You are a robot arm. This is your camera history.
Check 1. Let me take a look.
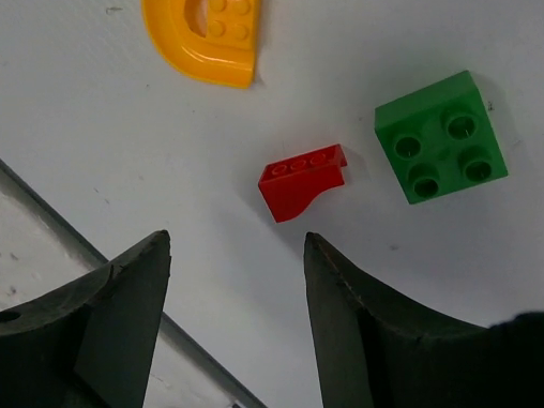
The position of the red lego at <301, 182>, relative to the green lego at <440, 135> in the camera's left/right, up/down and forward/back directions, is 0.040m left, 0.014m down and 0.027m forward.
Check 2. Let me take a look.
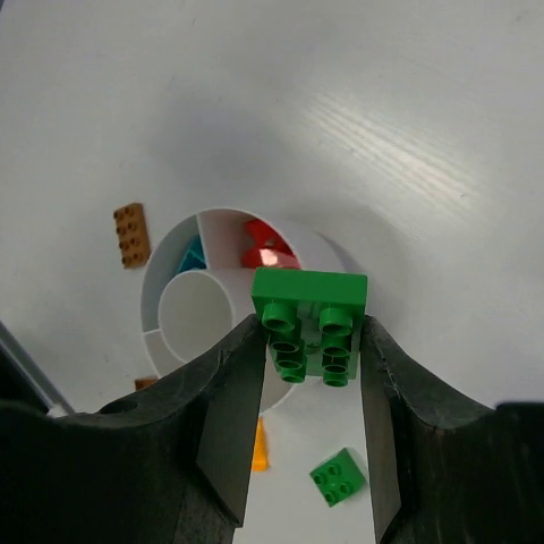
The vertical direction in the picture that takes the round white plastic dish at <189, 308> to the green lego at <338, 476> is down.
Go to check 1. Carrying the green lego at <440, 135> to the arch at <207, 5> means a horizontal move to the left in the frame.
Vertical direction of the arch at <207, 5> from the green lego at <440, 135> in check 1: up
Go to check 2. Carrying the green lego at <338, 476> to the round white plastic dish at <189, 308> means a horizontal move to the left in the frame.
